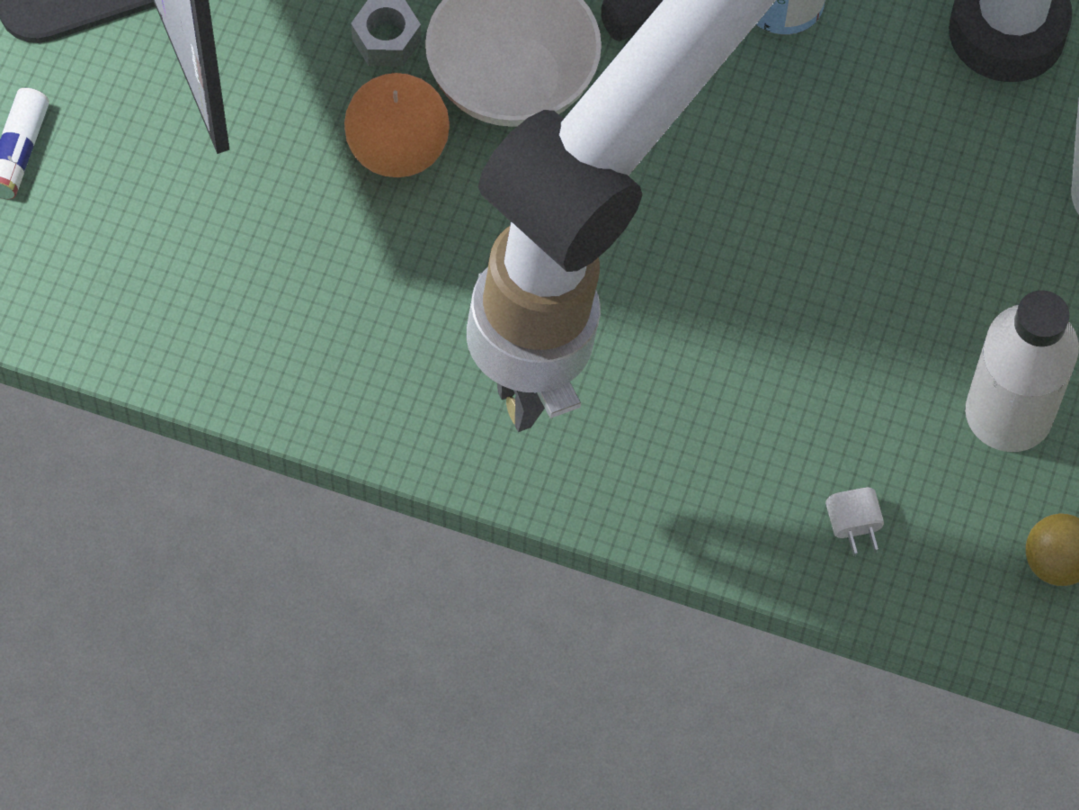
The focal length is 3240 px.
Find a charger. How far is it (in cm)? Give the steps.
Location: (855, 515)
Edge pixels: (832, 529), (881, 516)
Span in pixels = √((881 − 832)² + (529 − 516)²) = 51 px
Physical span ≈ 3.0 cm
Distance from the camera = focal length × physical span ÷ span in pixels = 3240 × 3.0 ÷ 51 = 190.6 cm
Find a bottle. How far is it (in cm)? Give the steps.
Location: (1022, 373)
Edge pixels: (980, 356), (1066, 384)
Span in pixels = √((1066 − 980)² + (384 − 356)²) = 90 px
Physical span ≈ 5.3 cm
Distance from the camera = focal length × physical span ÷ span in pixels = 3240 × 5.3 ÷ 90 = 190.8 cm
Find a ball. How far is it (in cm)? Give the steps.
Location: (1055, 549)
Edge pixels: (1052, 515), (1052, 584)
Span in pixels = 584 − 515 = 69 px
Physical span ≈ 4.1 cm
Distance from the camera = focal length × physical span ÷ span in pixels = 3240 × 4.1 ÷ 69 = 192.5 cm
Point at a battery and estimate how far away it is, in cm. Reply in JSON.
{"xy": [20, 138], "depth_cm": 202.7}
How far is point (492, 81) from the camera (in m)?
2.069
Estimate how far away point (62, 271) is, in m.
2.010
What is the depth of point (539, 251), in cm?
167.9
